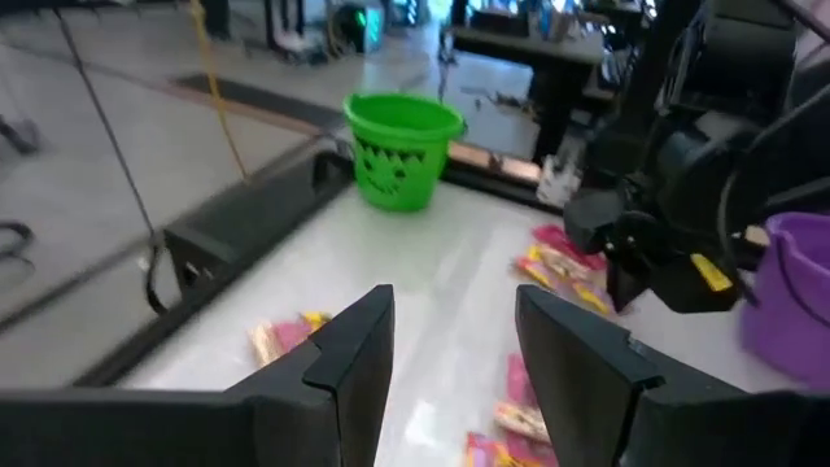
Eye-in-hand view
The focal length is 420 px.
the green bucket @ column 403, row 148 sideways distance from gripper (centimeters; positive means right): -3.0
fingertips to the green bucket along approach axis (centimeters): 44.8
